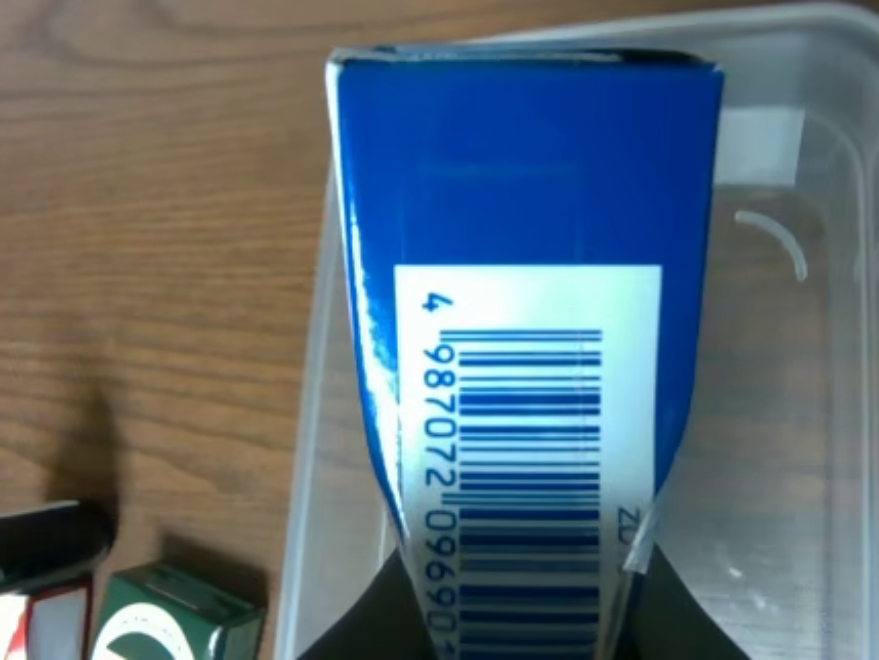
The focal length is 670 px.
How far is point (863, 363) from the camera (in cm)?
20.8
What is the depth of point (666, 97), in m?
0.06
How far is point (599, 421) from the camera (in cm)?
6.6
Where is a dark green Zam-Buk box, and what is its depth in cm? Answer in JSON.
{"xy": [171, 620], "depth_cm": 25.6}
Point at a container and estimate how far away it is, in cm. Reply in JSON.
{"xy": [793, 538], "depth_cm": 20.7}
